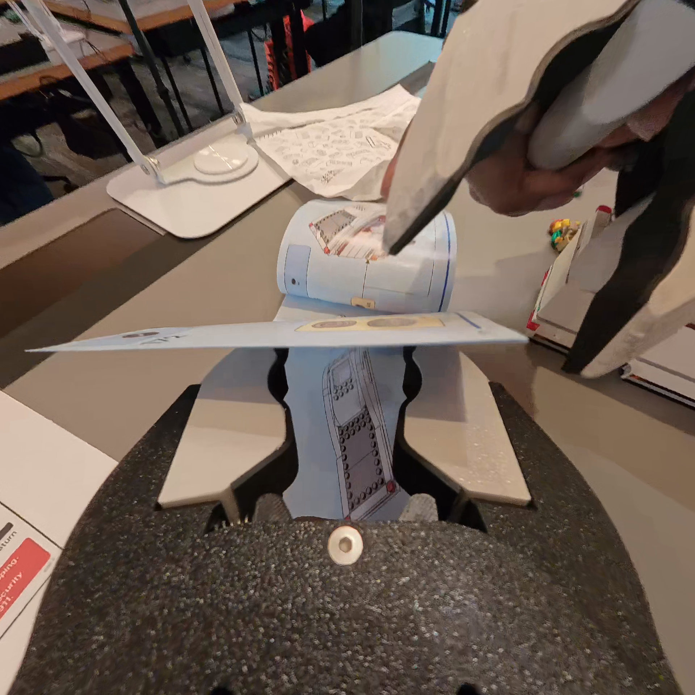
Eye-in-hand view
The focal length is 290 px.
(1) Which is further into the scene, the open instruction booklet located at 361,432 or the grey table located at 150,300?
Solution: the grey table
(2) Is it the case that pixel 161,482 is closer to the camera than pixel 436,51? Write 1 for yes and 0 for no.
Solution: 1
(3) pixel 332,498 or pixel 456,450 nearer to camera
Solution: pixel 456,450
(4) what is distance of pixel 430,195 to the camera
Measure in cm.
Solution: 6.9 cm
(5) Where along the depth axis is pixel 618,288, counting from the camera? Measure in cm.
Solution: 7.8 cm
